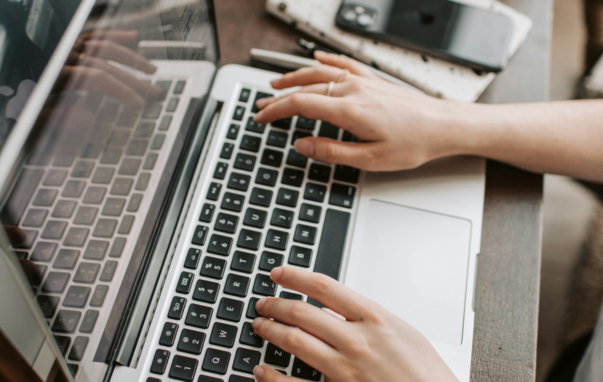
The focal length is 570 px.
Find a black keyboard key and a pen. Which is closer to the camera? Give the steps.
Black keyboard key: at (332, 245), depth ~ 42.8 cm
Pen: at (311, 62), depth ~ 51.4 cm
Compare the depths: 42.8 < 51.4
Answer: black keyboard key
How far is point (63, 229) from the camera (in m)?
0.32
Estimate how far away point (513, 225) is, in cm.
45.8
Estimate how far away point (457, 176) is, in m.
0.47
